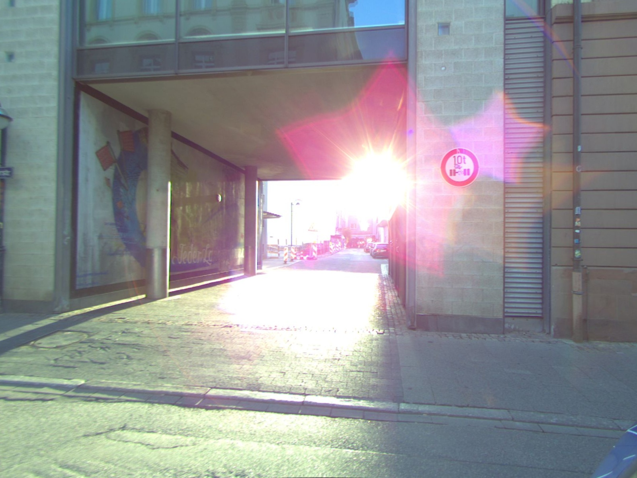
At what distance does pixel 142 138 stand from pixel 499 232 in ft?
26.8

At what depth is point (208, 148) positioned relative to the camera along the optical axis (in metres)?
13.1

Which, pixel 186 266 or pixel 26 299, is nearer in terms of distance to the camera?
pixel 26 299

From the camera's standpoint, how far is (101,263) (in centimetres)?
821

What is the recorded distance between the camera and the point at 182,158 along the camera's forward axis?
11.5 meters

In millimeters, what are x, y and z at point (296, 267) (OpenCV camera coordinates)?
(-1220, 1464, 21404)

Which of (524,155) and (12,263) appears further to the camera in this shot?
(12,263)

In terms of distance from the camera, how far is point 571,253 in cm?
578

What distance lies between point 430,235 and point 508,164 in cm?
164

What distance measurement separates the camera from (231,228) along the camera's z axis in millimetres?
15317

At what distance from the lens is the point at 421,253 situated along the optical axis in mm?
6182

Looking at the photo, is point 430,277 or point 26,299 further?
point 26,299

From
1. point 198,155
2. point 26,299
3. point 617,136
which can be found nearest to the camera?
point 617,136

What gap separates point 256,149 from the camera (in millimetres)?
13147

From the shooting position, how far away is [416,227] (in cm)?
621

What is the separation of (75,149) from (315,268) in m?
14.5

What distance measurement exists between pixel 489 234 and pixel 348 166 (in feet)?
34.3

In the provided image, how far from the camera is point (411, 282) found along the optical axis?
6.21 meters

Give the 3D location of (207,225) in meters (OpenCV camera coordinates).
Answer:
(-3.70, -0.43, 13.15)

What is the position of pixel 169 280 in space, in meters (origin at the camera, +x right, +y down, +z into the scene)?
(-4.07, 1.09, 10.81)

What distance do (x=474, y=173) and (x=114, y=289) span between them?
24.7 ft

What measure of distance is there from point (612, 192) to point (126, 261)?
9.29 meters

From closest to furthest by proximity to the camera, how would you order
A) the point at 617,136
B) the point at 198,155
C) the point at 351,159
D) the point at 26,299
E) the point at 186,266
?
the point at 617,136 → the point at 26,299 → the point at 186,266 → the point at 198,155 → the point at 351,159
